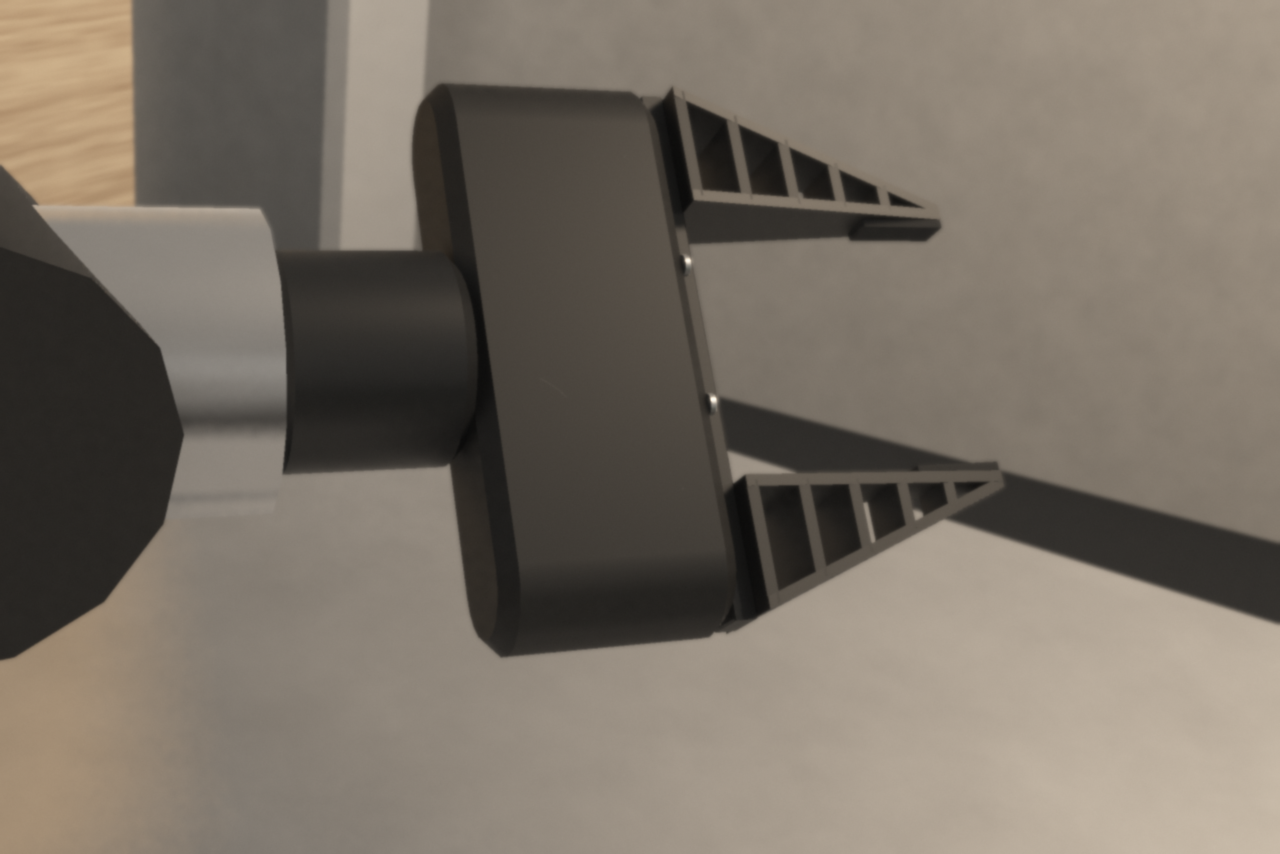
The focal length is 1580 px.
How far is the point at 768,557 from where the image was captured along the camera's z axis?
0.34 metres

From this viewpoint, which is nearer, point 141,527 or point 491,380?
point 141,527

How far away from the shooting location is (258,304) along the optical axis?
0.995ft

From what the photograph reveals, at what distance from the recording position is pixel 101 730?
1.812 feet

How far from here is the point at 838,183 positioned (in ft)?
1.29

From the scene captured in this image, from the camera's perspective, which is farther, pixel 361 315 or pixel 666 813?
pixel 666 813

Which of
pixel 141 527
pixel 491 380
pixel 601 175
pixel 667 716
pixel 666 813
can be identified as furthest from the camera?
pixel 667 716

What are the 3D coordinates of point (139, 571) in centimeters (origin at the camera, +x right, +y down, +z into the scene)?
(-20.5, 5.9, 64.9)

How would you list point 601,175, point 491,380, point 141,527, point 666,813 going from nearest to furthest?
point 141,527 < point 491,380 < point 601,175 < point 666,813

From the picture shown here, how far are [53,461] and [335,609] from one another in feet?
1.19

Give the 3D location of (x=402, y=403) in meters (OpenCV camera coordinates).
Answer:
(-0.048, -0.005, 0.322)

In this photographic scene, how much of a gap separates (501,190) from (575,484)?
2.71 inches

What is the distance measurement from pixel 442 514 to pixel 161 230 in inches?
16.67

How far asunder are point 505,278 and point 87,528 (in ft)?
0.33

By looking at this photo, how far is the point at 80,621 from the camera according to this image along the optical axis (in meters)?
0.61

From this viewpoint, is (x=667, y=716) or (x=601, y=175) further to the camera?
(x=667, y=716)

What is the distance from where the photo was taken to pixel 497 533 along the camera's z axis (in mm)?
324

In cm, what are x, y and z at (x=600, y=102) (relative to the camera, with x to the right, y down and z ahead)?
(-0.9, -7.5, 36.7)

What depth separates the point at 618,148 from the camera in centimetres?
36.3

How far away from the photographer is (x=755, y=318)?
7.930 ft

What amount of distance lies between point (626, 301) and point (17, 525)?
13.5 cm

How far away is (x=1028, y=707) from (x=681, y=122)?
1.148 ft

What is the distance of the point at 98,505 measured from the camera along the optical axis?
0.959ft
